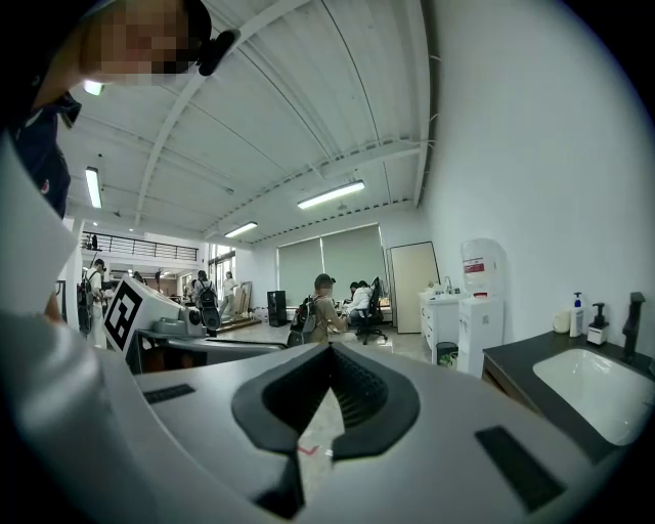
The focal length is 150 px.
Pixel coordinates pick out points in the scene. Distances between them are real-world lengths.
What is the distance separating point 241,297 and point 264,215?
10.490ft

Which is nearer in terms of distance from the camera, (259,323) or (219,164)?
(219,164)

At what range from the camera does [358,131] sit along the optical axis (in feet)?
5.287

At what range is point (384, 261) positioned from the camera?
3772mm

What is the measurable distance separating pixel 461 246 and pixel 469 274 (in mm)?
253

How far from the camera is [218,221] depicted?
3.384m

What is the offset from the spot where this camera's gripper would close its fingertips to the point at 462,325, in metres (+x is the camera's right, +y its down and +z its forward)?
(1.131, 0.477, 0.925)

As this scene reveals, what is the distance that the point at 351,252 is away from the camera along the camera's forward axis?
13.610 ft

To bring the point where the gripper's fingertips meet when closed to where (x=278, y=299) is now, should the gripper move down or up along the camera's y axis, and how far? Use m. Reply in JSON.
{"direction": "down", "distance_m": 1.012}

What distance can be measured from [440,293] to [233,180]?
3.537 m

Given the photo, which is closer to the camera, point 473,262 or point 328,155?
point 473,262

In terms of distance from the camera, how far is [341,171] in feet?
6.880

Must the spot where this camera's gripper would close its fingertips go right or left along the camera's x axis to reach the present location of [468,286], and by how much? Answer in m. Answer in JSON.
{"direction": "right", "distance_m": 1.129}

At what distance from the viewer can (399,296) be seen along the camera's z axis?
302.6 centimetres

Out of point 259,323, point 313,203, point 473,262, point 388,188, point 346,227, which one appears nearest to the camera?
point 473,262

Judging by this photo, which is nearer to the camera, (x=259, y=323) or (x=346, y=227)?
(x=346, y=227)

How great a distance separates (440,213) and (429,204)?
0.665 meters

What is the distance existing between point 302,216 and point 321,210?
1.846ft

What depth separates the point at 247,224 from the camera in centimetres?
316.8

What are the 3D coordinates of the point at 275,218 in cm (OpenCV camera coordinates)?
(-143.9, -119.7, 382.5)

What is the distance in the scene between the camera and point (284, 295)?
15.232 ft

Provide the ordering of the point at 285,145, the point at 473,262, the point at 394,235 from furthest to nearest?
the point at 394,235, the point at 285,145, the point at 473,262

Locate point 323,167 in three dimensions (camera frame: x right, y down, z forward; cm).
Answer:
(-10.7, -151.6, 218.0)

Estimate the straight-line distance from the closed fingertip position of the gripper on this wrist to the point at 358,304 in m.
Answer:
2.923

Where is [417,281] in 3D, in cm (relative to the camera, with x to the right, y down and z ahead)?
(178.8, 36.9, 294.7)

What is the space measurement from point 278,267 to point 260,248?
1.118 metres

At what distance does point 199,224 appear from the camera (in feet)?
10.917
